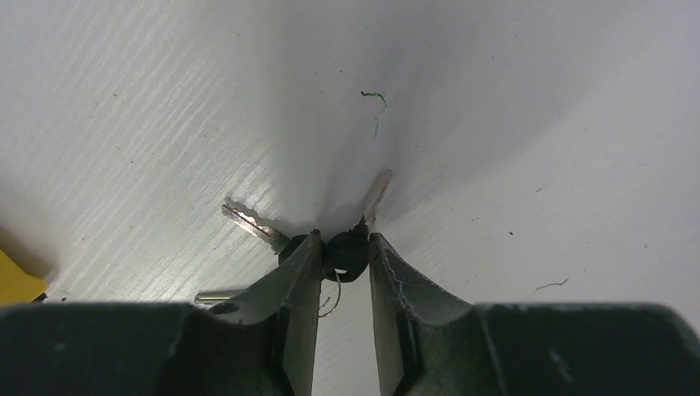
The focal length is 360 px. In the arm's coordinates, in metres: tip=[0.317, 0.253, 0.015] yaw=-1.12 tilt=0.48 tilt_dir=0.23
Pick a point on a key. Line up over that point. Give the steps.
Key: at (347, 254)
Spot straight below the gripper: (342, 232)
Gap right in the image: about 0.001 m
Gap up in the image: about -0.008 m
Image right, in the arm's axes = (cos(yaw), sin(yaw)) = (cos(-1.12), sin(-1.12)) = (0.436, -0.900)
Image up, in the arm's axes = (-sin(yaw), cos(yaw)) = (0.900, 0.436)
Move = gap right * image right + gap up * image up = 0.001 * (0.436, -0.900) + (-0.008) * (0.900, 0.436) = (-0.007, -0.004) m
New position = tip + move = (0.317, 0.253) + (-0.007, -0.004) = (0.310, 0.249) m
Length of the move = sqrt((-0.007)^2 + (-0.004)^2) = 0.008 m
Lined up before moving (within 0.02 m)? 0.008 < 0.02, so yes
